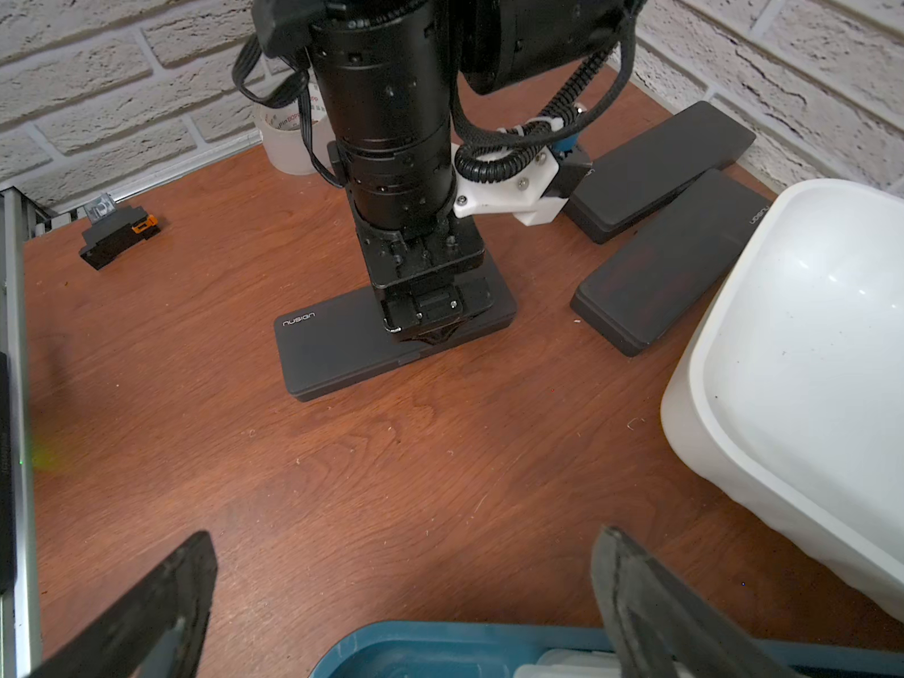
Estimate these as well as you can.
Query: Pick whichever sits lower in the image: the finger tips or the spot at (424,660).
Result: The spot at (424,660) is lower in the image.
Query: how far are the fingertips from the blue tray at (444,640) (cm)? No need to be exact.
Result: About 12 cm from the blue tray at (444,640).
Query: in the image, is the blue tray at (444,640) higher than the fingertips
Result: No.
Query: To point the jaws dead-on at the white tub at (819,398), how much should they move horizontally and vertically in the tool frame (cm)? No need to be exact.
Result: It's 30 cm to the right and 8 cm down in the gripper's frame.
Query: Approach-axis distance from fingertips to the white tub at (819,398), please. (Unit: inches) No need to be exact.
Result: I'd say 7 in.
